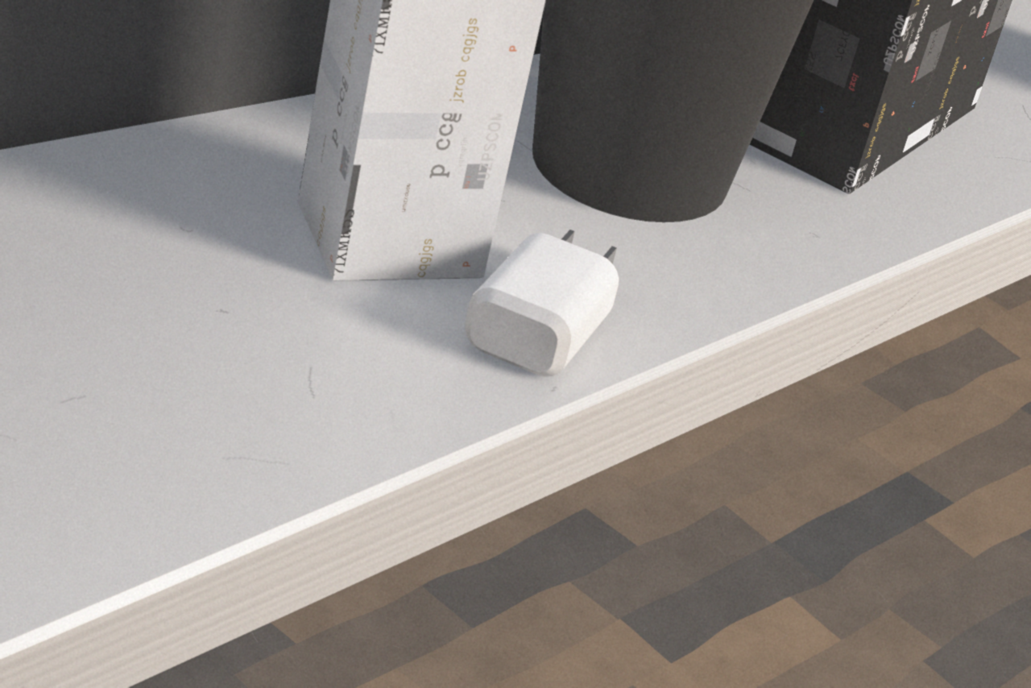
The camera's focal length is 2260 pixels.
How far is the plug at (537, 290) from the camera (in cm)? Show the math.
Actual span ≈ 2.9 cm
Edges: (503, 262), (590, 333)
Apparent span = √((590 - 503)² + (333 - 262)²) = 112 px
Depth = focal length · actual span / apparent span = 2260 · 2.9 / 112 = 58.5 cm
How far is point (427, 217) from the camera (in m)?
0.599
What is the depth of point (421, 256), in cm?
60.6
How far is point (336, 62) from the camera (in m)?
0.593
